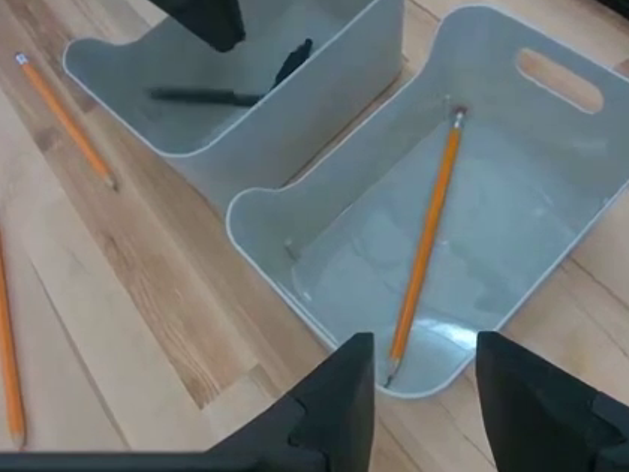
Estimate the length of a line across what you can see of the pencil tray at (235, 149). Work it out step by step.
Real size ~ 20.0 cm
Edges: (132, 131), (400, 54)
Size in the image = sqrt((400 - 132)**2 + (131 - 54)**2) = 279 px
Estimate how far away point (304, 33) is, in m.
0.39
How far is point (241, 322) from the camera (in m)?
0.30
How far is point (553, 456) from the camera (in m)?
0.07
